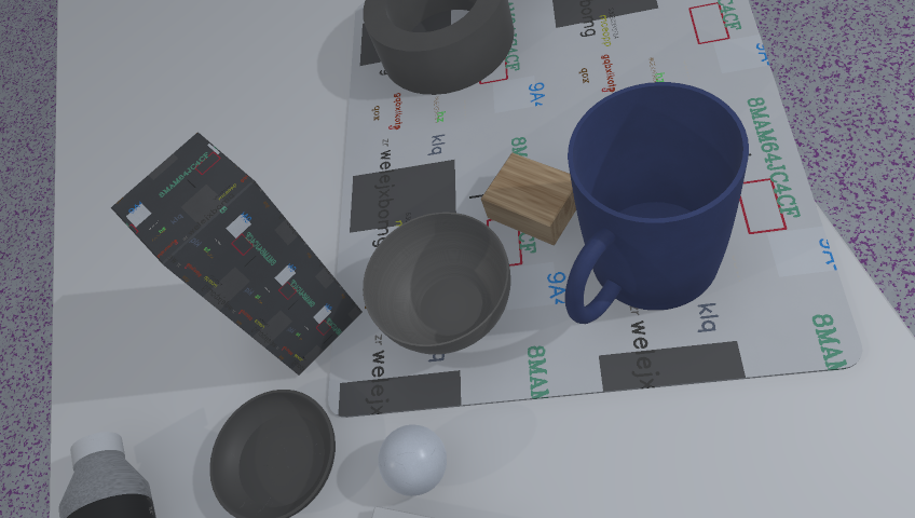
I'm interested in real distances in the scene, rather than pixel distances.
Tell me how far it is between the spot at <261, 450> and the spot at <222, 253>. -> 0.15 m.
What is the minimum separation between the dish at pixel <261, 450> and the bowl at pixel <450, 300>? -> 0.06 m.
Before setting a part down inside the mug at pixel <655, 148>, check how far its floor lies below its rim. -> 0.11 m.
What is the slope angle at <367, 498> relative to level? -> 0°.
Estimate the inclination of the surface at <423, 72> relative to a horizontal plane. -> 90°.
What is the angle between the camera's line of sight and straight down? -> 32°.
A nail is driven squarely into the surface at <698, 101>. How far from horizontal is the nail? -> 0°.
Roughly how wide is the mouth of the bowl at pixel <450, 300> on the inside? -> 0.09 m.
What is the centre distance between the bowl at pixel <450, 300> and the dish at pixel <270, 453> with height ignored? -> 0.14 m.
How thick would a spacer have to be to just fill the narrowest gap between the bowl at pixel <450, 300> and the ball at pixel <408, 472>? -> 0.04 m.
